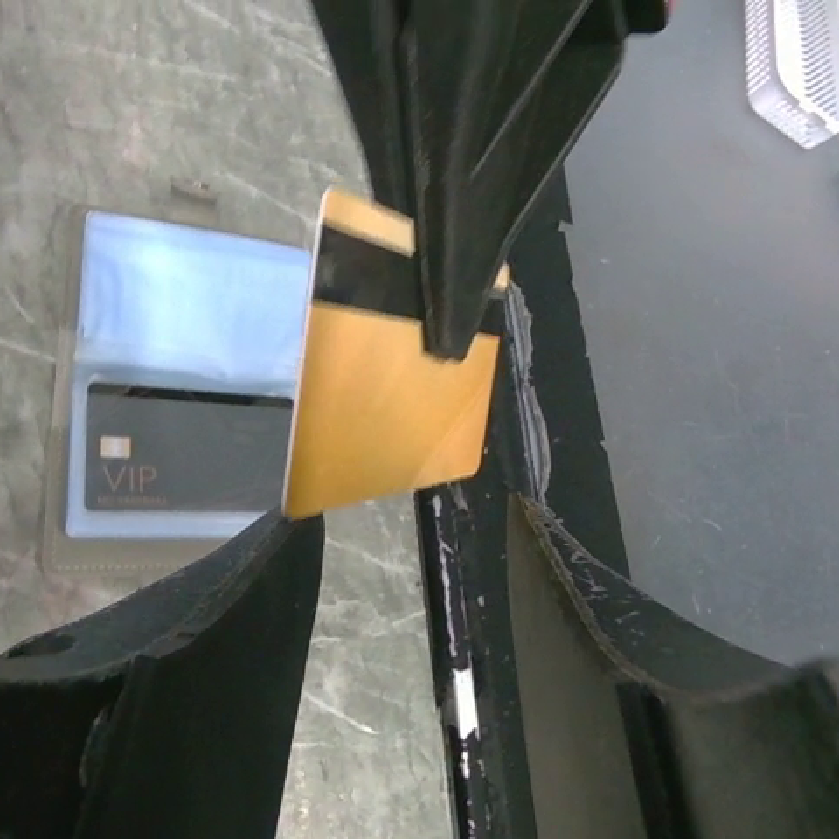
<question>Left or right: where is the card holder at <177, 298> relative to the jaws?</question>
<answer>left</answer>
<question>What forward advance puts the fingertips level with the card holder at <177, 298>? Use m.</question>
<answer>0.162 m or so.</answer>
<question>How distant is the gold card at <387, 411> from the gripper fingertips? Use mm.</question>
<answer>It measures 21 mm.</answer>
